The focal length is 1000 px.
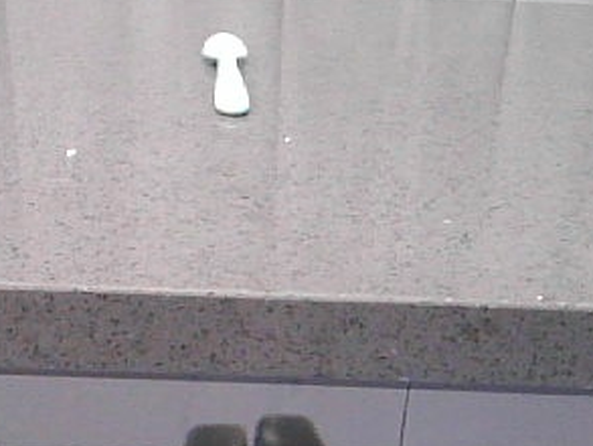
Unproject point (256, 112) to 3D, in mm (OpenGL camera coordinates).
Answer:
(-25, 68, -631)

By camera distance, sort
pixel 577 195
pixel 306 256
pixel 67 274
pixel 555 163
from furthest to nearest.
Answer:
pixel 555 163 → pixel 577 195 → pixel 306 256 → pixel 67 274

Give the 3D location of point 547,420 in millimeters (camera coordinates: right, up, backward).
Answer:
(110, -87, -456)

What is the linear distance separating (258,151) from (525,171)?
0.147 m

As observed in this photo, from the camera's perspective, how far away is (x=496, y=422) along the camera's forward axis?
45.4 centimetres

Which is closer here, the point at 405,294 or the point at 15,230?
the point at 405,294

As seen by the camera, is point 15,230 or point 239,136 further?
point 239,136

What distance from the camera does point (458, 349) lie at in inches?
16.71

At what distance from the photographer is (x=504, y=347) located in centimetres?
42.5

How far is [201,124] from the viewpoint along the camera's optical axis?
60.3cm

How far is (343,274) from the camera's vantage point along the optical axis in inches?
16.97

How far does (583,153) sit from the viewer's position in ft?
1.971

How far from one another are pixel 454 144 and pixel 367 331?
0.701ft

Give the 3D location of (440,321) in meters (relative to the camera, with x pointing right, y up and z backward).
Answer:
(0.058, -0.040, -0.418)

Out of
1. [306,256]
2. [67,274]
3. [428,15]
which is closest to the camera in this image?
[67,274]

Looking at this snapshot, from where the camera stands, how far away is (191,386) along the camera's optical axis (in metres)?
0.432

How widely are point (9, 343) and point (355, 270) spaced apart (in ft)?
0.484

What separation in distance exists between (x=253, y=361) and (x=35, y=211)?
130mm

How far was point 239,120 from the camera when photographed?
0.616 m

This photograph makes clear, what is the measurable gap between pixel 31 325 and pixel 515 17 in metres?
0.656

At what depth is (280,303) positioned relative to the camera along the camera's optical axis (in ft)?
1.347

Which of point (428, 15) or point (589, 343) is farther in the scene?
point (428, 15)

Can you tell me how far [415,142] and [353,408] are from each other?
0.667ft
